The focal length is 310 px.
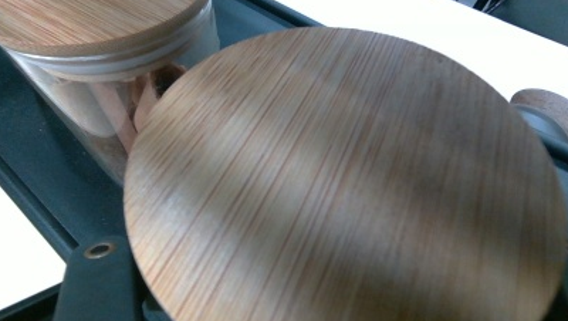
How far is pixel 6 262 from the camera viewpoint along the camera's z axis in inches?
5.42

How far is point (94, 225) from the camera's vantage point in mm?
138

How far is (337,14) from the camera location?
9.86 inches

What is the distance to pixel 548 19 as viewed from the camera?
610 mm

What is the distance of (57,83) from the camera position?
0.090 metres

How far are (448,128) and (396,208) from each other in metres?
0.023

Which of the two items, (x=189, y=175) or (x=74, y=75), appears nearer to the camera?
(x=189, y=175)

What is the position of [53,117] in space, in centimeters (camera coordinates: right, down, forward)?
(-12.7, -2.4, 16.9)

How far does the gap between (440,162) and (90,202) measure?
0.148 m

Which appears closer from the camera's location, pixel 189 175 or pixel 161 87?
pixel 189 175

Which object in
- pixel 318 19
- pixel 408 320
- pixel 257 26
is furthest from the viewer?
pixel 318 19

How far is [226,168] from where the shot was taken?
0.066m

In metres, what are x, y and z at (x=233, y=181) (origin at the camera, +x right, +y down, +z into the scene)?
(-0.010, 0.004, 0.064)

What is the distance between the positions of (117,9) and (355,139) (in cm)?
7.2

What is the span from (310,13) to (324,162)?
8.69 inches

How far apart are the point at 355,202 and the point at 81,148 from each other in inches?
6.11

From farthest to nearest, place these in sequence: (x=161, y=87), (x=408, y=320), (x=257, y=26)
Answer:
(x=257, y=26)
(x=161, y=87)
(x=408, y=320)

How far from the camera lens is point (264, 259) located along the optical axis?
0.056 metres

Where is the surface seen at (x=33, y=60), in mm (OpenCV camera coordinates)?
(-66, -26, 81)

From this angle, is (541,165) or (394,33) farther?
(394,33)

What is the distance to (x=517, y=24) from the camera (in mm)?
600

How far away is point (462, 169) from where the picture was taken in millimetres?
63
